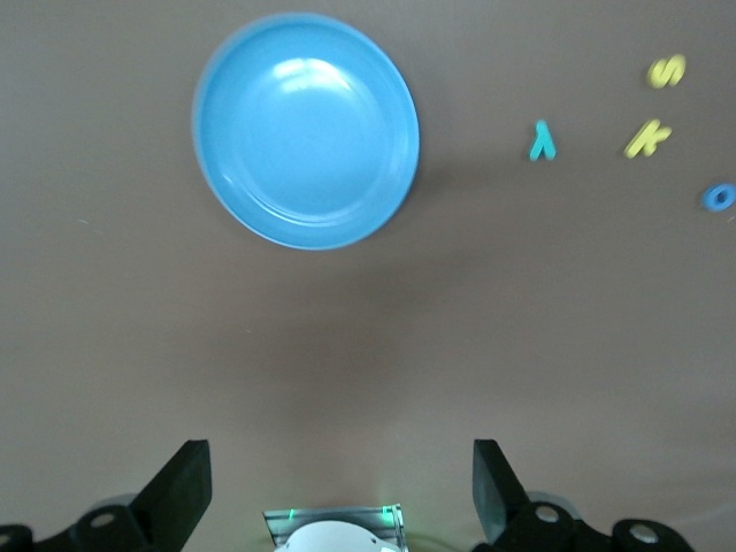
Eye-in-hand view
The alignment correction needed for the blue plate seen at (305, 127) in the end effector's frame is 5.0 centimeters to the left and 18.0 centimeters up.
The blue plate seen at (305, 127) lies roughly 31.6 centimeters from the fingertips.
